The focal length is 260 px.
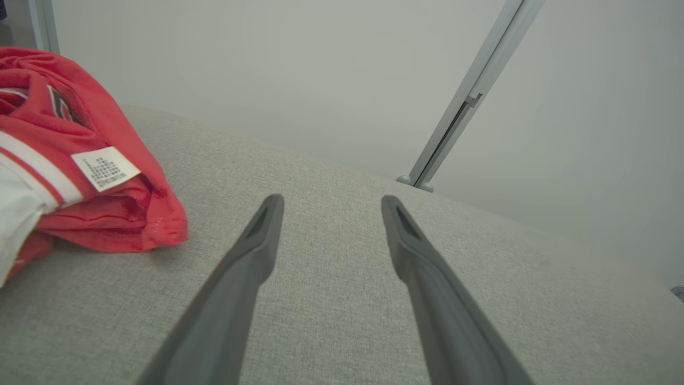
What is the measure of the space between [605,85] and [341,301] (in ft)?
2.53

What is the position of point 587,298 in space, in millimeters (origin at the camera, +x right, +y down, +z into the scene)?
(310, 144, 311)

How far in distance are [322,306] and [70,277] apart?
17.0 cm

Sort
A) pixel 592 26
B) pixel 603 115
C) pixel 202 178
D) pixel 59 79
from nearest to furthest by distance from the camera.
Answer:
pixel 59 79 < pixel 202 178 < pixel 592 26 < pixel 603 115

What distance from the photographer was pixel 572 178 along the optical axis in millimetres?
692

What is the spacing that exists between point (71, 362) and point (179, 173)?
181mm

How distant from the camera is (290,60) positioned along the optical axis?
1.978ft

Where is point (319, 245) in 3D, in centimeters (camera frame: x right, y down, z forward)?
(-2.1, 5.9, 24.9)

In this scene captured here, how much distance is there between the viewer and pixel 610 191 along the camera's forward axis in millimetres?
694

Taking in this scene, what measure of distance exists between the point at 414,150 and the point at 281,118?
36.3 centimetres

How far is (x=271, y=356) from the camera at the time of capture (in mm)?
163

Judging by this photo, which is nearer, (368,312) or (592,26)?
(368,312)

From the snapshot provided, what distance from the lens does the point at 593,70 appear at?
0.55 m

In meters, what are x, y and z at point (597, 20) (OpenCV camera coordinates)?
(0.529, -0.338, 0.502)

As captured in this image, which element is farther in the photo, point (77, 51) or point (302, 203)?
point (77, 51)

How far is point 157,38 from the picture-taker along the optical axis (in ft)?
1.97

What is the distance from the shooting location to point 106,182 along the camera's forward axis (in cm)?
15.5

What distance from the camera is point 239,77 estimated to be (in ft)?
2.08

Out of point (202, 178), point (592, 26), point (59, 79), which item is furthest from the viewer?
point (592, 26)

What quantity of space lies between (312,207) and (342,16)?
1.503 ft

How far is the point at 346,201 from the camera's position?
32.6cm

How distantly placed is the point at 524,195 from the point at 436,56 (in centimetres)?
47.5

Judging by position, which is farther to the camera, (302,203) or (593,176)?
(593,176)
